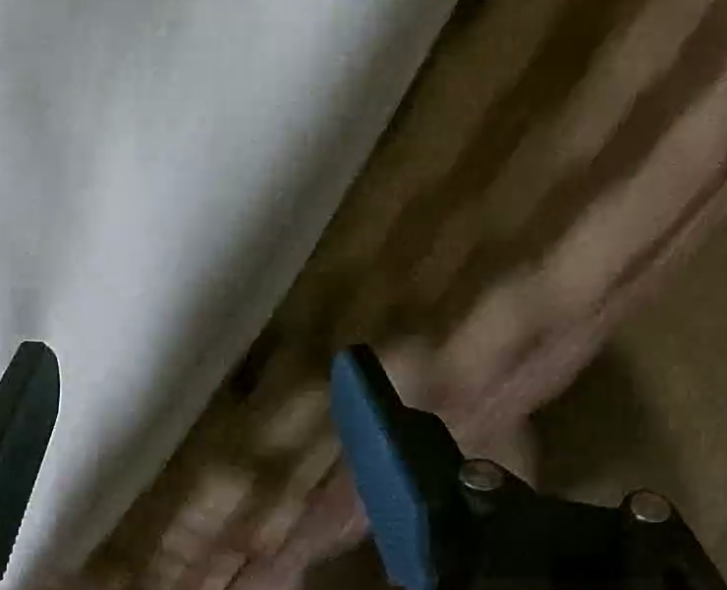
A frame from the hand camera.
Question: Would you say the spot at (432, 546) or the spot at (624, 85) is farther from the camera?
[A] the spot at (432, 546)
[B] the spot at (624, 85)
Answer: [B] the spot at (624, 85)

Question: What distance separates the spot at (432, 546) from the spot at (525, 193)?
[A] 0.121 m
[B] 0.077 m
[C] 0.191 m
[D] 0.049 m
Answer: [B] 0.077 m

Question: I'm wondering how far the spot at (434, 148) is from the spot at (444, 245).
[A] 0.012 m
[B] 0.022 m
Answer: [B] 0.022 m

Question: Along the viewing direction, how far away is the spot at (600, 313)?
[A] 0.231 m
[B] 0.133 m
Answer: [B] 0.133 m

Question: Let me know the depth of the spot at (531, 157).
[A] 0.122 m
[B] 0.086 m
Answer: [A] 0.122 m

